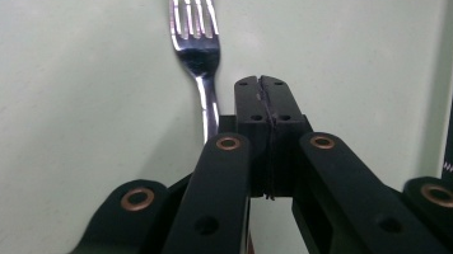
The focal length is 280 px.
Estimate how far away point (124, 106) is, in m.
0.13
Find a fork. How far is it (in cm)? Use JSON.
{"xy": [196, 55], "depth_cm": 14.5}
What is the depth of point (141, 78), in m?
0.13
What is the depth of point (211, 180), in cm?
6.2
